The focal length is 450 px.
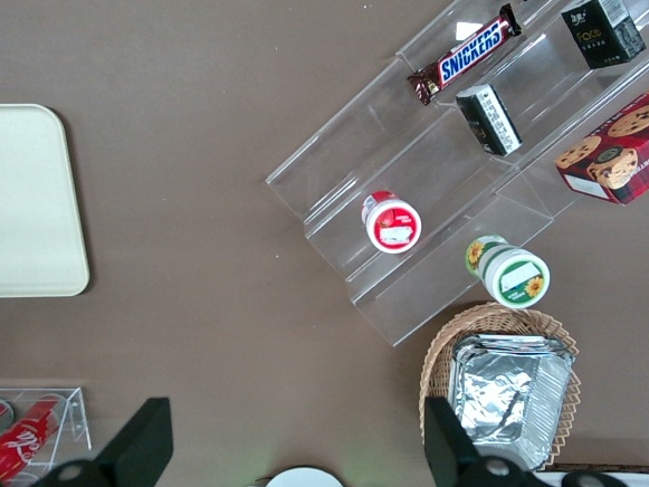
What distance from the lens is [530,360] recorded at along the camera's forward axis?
0.612 metres

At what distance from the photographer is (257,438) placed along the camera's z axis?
0.700 m

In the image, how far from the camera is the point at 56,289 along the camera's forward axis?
0.617m

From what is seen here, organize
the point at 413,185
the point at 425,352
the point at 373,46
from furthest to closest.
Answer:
the point at 425,352 → the point at 413,185 → the point at 373,46

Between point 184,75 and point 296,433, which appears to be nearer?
point 184,75

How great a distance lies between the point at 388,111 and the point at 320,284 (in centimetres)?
25.1

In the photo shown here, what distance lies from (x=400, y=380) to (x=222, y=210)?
36.7cm

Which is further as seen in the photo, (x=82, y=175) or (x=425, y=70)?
(x=82, y=175)

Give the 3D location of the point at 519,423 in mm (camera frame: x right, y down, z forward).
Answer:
(284, 263, 643)

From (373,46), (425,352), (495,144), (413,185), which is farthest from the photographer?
(425,352)

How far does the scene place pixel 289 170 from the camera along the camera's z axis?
578 millimetres

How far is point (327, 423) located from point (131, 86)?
552mm

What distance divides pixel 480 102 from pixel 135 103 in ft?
1.325

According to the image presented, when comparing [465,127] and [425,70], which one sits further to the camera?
[465,127]

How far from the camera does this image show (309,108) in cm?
55.8

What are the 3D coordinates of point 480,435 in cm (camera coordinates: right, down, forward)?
(23.7, 29.1, 67.0)

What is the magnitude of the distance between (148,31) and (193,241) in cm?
25.9

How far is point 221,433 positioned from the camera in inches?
27.40

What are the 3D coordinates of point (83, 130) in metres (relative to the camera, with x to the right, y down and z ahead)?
(-0.300, -0.141, 0.559)

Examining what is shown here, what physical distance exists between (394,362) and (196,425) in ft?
1.061

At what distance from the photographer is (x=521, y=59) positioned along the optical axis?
1.771ft

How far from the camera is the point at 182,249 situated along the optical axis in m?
0.606

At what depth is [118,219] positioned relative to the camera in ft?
1.949
